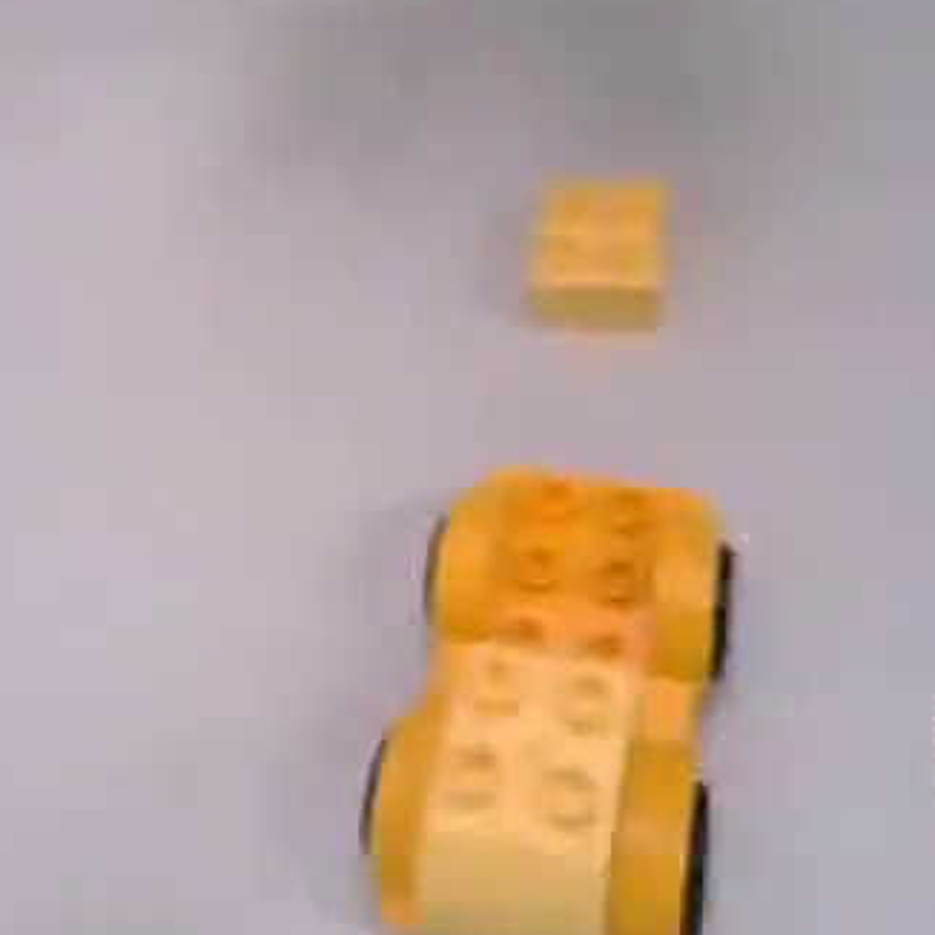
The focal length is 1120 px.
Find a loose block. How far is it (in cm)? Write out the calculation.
Location: (600, 250)
Opposite edges: (596, 179), (596, 328)
Apparent span = 328 - 179 = 149 px
Actual span ~ 4.0 cm
Distance from the camera = focal length * actual span / apparent span = 1120 * 4.0 / 149 = 30.1 cm
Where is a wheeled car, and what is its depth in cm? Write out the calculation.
Location: (572, 718)
Opposite edges: (405, 714), (702, 743)
Apparent span = sqrt((702 - 405)**2 + (743 - 714)**2) = 298 px
Actual span ~ 5.6 cm
Distance from the camera = focal length * actual span / apparent span = 1120 * 5.6 / 298 = 21.0 cm
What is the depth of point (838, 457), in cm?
25.9
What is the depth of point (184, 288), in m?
0.331
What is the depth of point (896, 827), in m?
0.210
